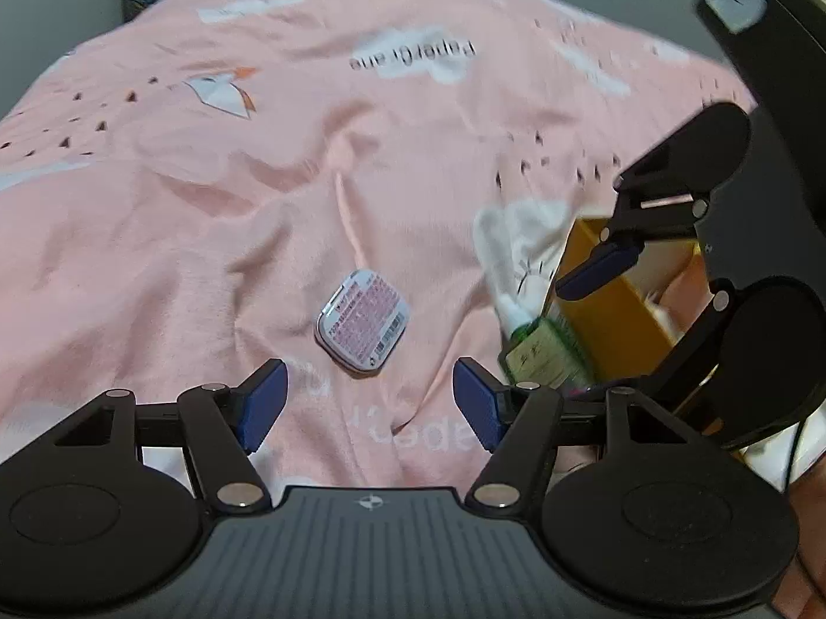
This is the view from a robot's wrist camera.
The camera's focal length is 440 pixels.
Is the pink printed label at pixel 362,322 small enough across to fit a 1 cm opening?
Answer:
No.
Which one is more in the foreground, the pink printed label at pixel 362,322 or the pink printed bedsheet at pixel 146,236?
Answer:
The pink printed bedsheet.
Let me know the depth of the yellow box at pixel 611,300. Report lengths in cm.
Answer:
Approx. 23.2 cm.
